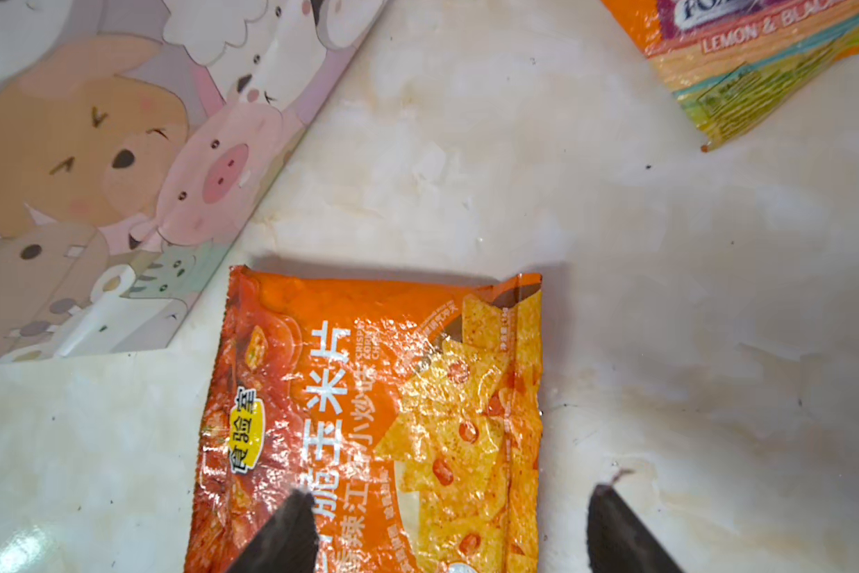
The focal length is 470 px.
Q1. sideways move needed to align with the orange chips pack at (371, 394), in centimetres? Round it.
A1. left 3

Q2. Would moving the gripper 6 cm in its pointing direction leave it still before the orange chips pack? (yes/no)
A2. yes

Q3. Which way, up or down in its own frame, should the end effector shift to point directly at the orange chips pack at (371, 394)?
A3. down

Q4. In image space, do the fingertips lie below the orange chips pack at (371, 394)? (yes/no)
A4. yes

